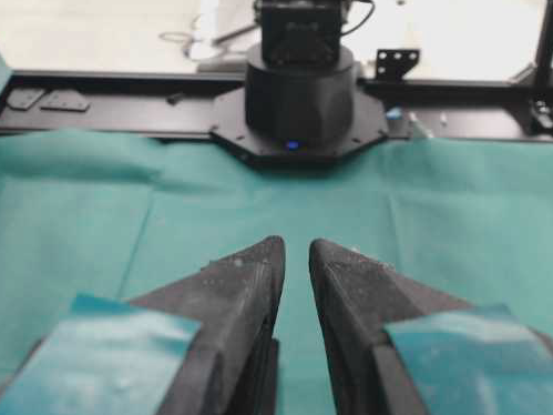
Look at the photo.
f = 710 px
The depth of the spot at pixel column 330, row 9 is 68.5 cm.
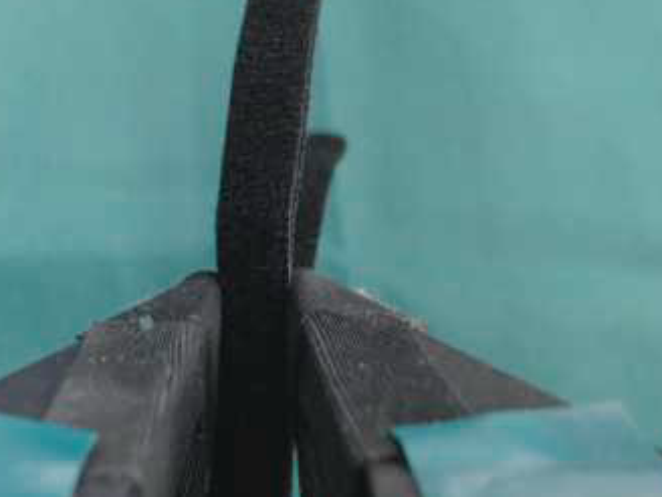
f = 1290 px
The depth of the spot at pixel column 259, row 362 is 15.3 cm.
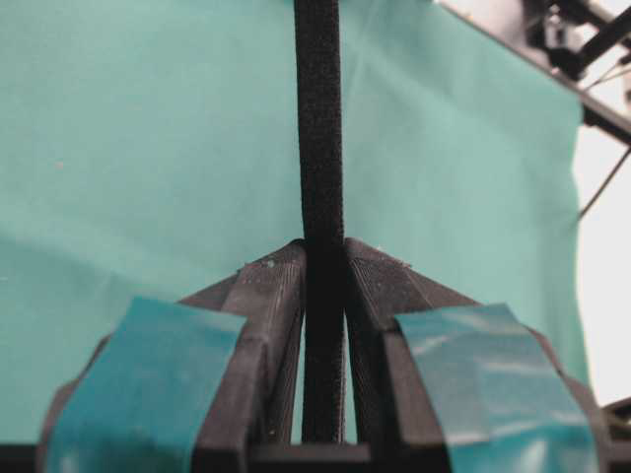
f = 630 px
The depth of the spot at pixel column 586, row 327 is 55.0 cm.
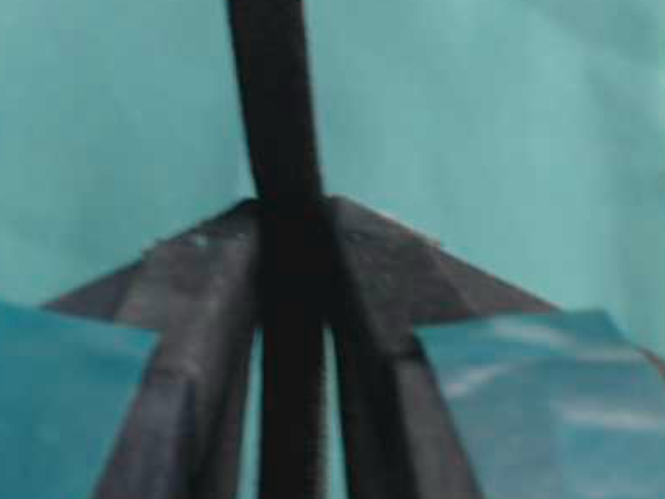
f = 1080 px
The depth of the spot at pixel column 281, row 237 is 15.1 cm.
